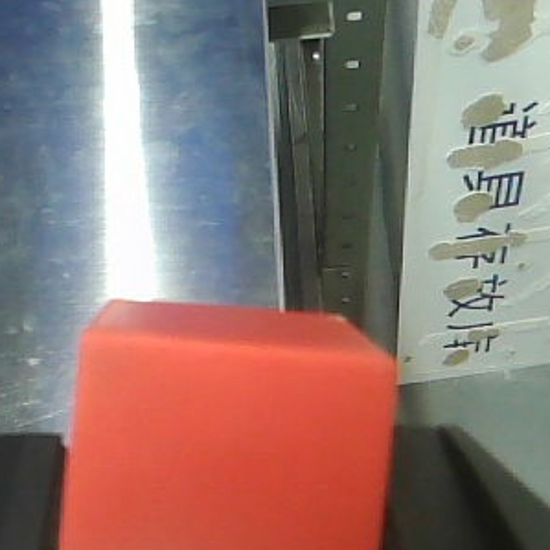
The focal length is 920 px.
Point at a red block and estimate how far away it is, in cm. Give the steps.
Pixel: (229, 464)
Edges: (68, 467), (383, 497)
Span in the image = sqrt((383 - 68)^2 + (497 - 467)^2) = 316 px
Physical span ≈ 3.2 cm
Distance = focal length * physical span / span in the image = 920 * 3.2 / 316 = 9.3 cm
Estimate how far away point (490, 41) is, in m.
0.791
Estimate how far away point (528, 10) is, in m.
0.772
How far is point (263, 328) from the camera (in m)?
0.103
